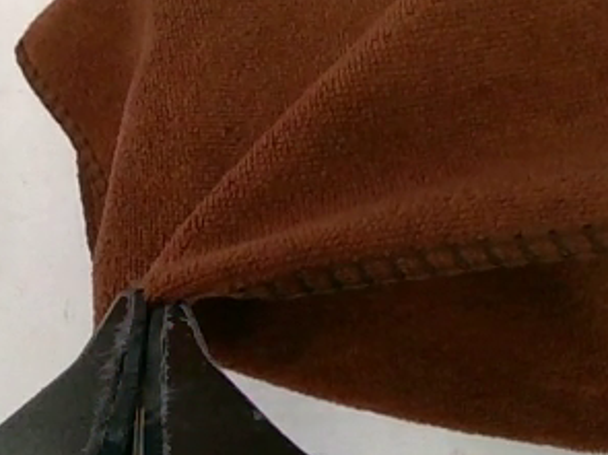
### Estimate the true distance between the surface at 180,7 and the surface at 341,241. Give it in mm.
A straight line from the surface at 180,7 to the surface at 341,241 would be 65 millimeters long.

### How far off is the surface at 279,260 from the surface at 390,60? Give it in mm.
Measured in 3D, the distance from the surface at 390,60 to the surface at 279,260 is 45 millimeters.

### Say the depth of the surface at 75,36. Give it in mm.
Seen from the camera, the surface at 75,36 lies at a depth of 187 millimeters.

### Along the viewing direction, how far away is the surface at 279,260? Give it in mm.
From where the picture was taken, the surface at 279,260 is about 150 millimeters away.

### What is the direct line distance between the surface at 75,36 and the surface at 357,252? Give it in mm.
The 3D distance between the surface at 75,36 and the surface at 357,252 comes to 89 millimeters.

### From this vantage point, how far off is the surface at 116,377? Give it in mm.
The distance from the camera to the surface at 116,377 is 99 millimeters.

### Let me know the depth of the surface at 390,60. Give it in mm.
The surface at 390,60 sits 159 millimeters from the camera.

